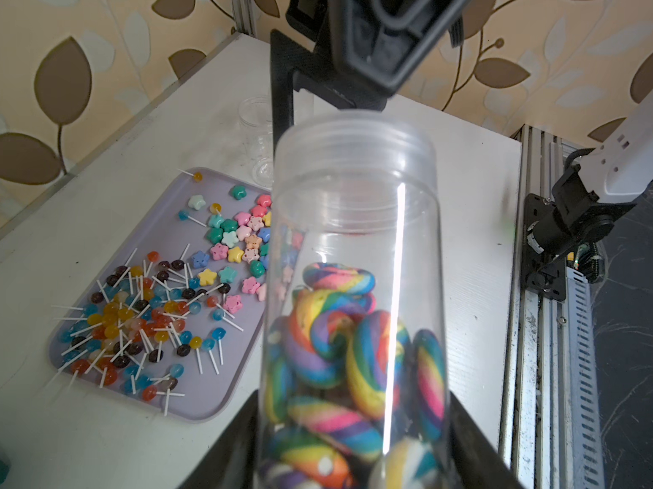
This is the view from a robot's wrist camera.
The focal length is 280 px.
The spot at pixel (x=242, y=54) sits 26.1 inches from the camera.
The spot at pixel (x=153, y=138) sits 20.8 inches from the camera.
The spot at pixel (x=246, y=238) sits 16.9 inches from the camera.
